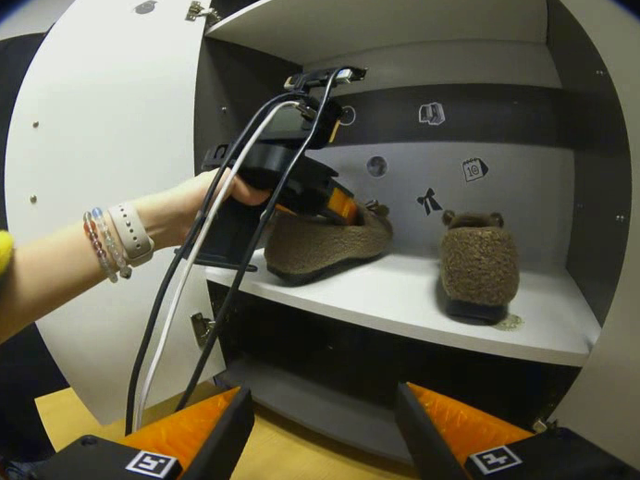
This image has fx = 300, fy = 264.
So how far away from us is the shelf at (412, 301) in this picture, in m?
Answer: 0.28 m
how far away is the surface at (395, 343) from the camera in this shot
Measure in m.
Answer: 0.49 m
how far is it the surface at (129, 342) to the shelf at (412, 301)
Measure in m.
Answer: 0.35 m
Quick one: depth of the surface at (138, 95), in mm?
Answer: 287 mm
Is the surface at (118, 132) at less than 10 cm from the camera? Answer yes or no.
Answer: no
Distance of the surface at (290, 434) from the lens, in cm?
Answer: 40 cm
